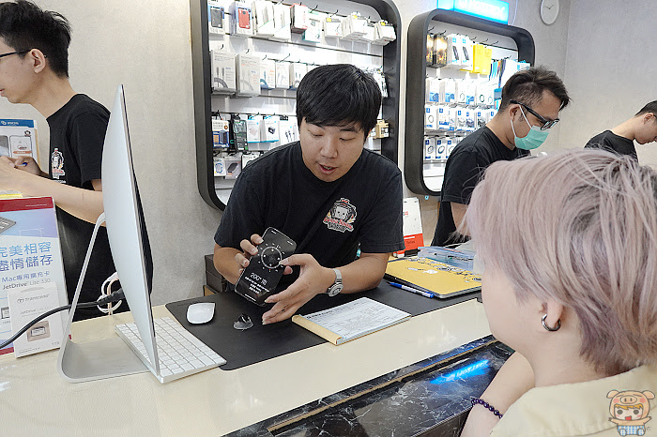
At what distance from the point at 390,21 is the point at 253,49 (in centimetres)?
115

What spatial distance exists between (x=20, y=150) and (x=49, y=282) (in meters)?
1.66

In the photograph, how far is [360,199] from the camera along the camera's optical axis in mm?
1679

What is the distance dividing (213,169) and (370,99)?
1494mm

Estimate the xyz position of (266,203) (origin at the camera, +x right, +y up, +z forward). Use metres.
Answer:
(-0.23, 0.05, 1.65)

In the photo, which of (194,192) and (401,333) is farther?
(194,192)

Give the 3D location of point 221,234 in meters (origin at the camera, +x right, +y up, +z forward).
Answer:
(-0.40, -0.06, 1.64)

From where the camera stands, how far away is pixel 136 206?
75cm

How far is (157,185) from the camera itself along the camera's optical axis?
272cm

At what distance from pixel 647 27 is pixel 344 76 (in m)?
4.31

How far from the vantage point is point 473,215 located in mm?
682

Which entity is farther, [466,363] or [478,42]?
[478,42]

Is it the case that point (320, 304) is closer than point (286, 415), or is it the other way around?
point (286, 415)

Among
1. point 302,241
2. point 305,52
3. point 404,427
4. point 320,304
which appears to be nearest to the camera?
point 404,427

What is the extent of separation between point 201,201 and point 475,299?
1986mm

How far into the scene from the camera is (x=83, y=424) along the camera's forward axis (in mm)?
782

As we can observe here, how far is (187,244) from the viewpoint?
2883mm

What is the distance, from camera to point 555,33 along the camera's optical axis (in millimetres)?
4781

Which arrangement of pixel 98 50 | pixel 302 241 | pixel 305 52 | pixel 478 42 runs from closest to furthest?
pixel 302 241
pixel 98 50
pixel 305 52
pixel 478 42

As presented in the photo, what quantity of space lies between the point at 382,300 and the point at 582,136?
14.6 ft

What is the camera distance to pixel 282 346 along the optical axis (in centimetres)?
108

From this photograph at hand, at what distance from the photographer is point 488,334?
120 centimetres

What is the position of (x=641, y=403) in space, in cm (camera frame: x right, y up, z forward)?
(41, -24, 58)
